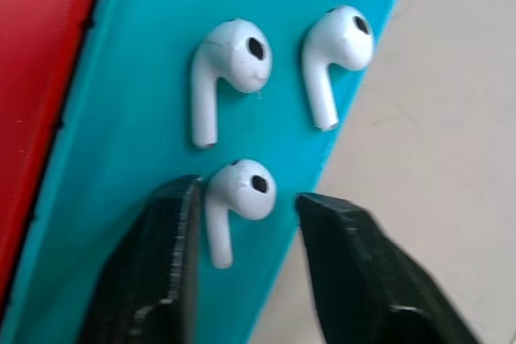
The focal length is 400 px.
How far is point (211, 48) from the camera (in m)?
0.091
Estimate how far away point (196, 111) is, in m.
0.096
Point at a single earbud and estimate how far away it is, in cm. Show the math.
Position in the image: (243, 198)
Endpoints: (208, 238), (262, 167)
Span in the image = sqrt((262 - 208)**2 + (238 - 167)**2) = 89 px
Actual span ~ 2.4 cm
Depth = focal length * actual span / span in the image = 400 * 2.4 / 89 = 10.8 cm
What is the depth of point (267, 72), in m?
0.094
